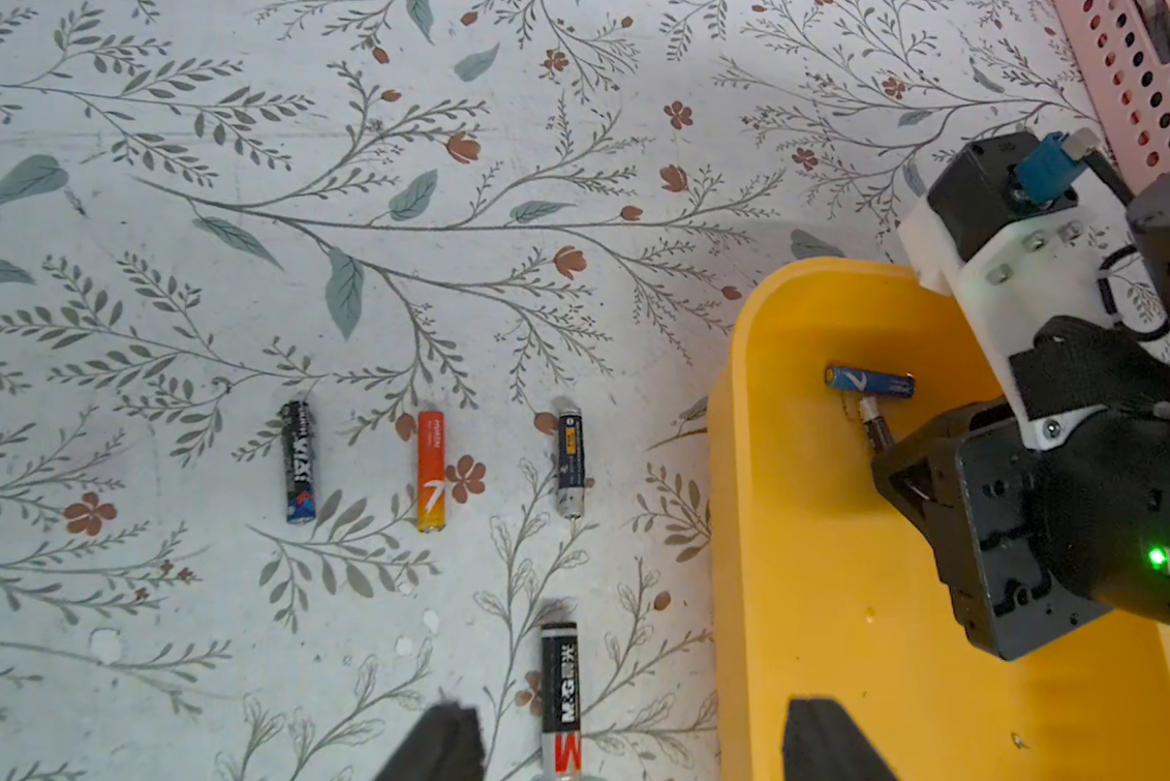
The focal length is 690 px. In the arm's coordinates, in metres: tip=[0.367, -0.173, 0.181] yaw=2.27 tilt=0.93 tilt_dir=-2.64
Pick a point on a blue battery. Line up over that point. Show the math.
Blue battery: at (870, 381)
Spot straight below the gripper: (532, 706)
Gap right in the picture ≈ 0.146 m
Gap up in the picture ≈ 0.125 m
Picture right, in the arm's axes = (cos(yaw), sin(yaw)) = (cos(2.27), sin(2.27)) = (-0.644, 0.765)
Picture up, in the arm's axes = (-sin(yaw), cos(yaw)) = (-0.765, -0.644)
Move = gap right × picture right + gap up × picture up = 0.146 × (-0.644, 0.765) + 0.125 × (-0.765, -0.644) = (-0.190, 0.031) m
Goal = tip + move = (0.367, -0.173) + (-0.190, 0.031) = (0.177, -0.142) m
Length of the move = √((-0.190)² + 0.031²) = 0.193 m
Already lined up (within 0.02 m)? 0.193 ≥ 0.02, so no
